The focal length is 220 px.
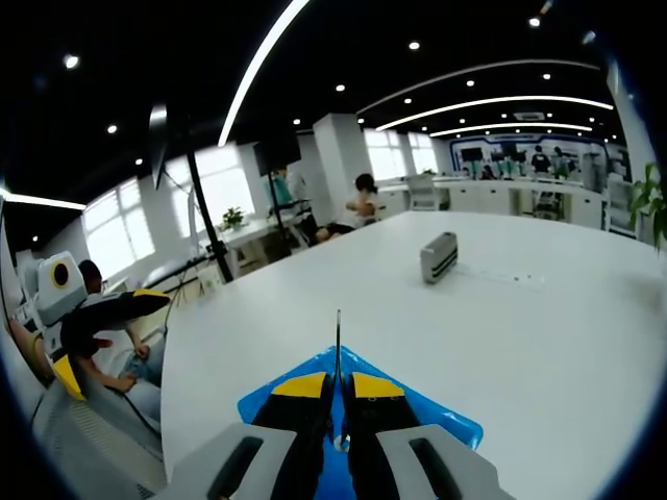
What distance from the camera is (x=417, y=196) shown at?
2.773 m

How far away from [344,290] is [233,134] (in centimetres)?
468.7

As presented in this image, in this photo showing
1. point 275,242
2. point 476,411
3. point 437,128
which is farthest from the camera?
point 437,128

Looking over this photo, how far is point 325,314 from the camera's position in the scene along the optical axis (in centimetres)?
37.8

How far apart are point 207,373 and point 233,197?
4369 millimetres

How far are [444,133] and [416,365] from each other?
23.391ft

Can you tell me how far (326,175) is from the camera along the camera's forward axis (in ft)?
13.684

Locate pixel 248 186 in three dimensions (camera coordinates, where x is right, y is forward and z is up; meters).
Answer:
(-1.787, 4.030, 1.655)

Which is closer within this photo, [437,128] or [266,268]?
[266,268]

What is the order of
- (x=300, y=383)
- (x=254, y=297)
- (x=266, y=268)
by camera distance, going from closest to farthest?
1. (x=300, y=383)
2. (x=254, y=297)
3. (x=266, y=268)

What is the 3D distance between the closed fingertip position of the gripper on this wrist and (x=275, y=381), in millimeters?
96

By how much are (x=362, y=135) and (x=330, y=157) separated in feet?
2.671

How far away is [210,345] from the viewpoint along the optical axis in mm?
345

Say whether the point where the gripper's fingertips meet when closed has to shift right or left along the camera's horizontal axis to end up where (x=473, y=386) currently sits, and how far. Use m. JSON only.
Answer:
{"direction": "right", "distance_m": 0.136}

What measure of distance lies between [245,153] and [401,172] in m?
4.034

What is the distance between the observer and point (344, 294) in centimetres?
42.8

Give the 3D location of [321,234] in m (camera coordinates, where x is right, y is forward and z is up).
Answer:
(-0.158, 2.349, 0.356)

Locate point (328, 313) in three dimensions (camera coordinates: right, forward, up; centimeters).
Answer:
(-1.3, 37.8, -7.8)

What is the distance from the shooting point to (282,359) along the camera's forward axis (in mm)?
284

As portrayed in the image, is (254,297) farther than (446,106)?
No

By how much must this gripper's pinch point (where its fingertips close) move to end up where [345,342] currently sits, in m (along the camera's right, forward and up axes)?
(0.009, 0.170, -0.042)

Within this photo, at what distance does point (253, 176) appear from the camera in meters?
4.048

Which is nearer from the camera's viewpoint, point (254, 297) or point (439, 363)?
point (439, 363)

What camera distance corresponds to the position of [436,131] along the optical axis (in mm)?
5208

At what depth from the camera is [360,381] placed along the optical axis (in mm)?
92

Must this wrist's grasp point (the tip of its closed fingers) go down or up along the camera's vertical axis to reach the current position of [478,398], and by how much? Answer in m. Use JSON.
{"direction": "down", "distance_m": 0.066}

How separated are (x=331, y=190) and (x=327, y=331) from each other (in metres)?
4.243
